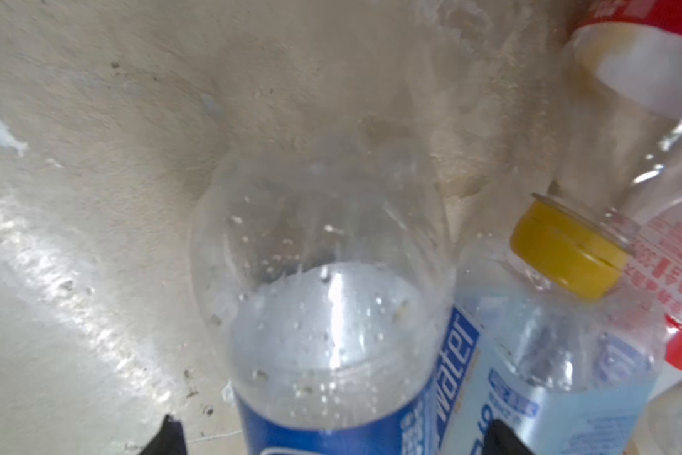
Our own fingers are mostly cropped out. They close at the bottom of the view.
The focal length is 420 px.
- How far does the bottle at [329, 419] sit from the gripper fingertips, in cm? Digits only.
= 1.0
